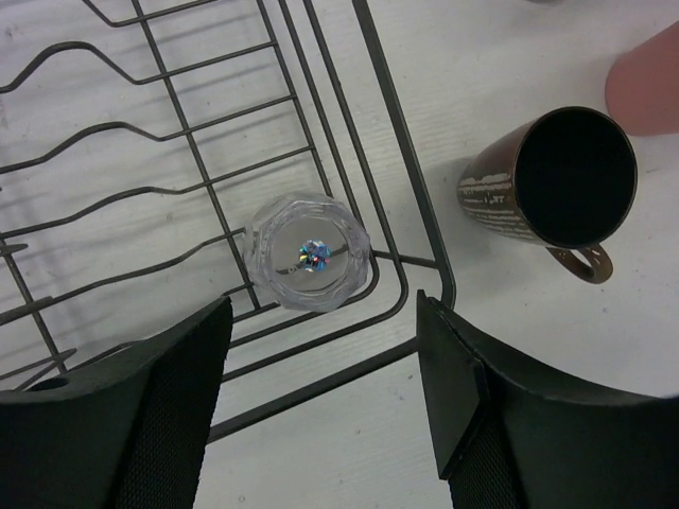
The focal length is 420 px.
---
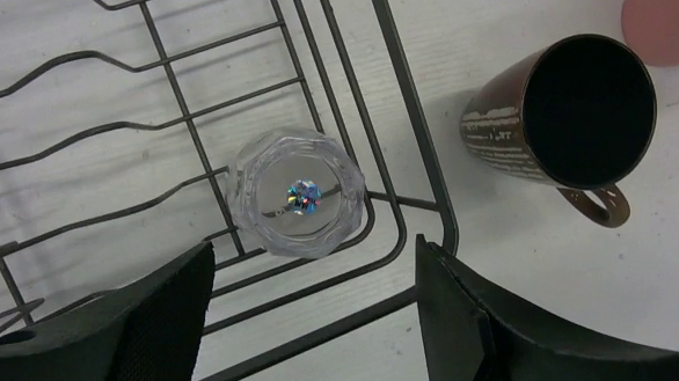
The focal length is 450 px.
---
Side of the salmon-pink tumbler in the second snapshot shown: right.
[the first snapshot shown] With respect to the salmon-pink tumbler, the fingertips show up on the left side of the frame.
